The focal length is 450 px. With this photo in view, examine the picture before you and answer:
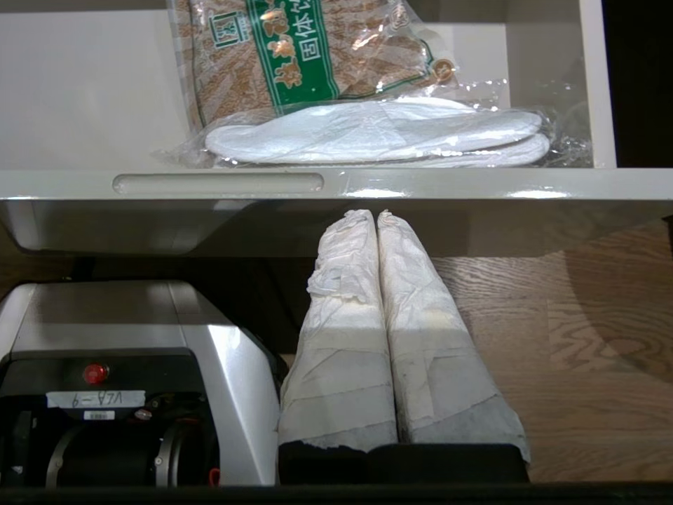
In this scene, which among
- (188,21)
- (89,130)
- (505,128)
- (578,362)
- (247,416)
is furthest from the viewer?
(578,362)

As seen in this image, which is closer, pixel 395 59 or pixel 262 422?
pixel 395 59

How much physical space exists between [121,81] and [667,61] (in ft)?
3.36

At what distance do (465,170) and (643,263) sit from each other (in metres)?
0.76

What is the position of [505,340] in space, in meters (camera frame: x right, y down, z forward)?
(0.306, 0.161, 0.815)

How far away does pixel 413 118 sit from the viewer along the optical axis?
38.2 cm

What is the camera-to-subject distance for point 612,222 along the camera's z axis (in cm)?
30.6

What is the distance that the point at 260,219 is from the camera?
1.002 feet

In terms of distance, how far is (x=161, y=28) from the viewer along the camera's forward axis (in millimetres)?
512

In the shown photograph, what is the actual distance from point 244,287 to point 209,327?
0.26m

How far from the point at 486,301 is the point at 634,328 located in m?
0.28

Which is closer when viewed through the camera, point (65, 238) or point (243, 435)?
point (65, 238)

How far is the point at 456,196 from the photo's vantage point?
26.1 cm

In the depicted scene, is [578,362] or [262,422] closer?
[262,422]

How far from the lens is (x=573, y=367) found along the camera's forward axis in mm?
805

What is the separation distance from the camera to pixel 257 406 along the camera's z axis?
579 mm

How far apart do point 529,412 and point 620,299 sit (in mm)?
270

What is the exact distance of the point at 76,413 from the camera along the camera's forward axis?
23.12 inches

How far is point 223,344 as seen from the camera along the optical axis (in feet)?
1.94

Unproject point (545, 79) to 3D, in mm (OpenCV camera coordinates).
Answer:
(182, -151, 393)

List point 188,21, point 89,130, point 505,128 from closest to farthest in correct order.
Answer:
point 505,128, point 188,21, point 89,130

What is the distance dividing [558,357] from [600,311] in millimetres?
117

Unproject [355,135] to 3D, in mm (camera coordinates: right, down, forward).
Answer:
(15, -90, 351)
